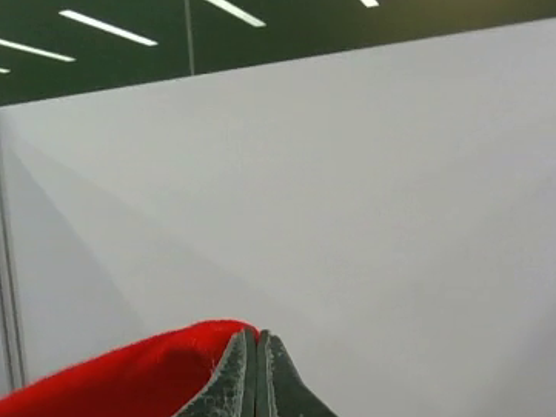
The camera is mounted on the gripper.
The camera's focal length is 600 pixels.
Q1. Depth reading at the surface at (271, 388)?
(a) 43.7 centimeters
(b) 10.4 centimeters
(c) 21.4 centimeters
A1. b

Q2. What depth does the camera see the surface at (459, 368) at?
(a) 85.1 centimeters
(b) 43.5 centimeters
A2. a

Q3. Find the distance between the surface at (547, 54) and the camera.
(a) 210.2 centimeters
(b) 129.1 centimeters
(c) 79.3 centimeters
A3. c

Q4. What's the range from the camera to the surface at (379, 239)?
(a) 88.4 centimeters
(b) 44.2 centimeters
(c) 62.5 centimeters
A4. a

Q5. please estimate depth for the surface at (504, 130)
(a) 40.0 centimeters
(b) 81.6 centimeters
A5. b

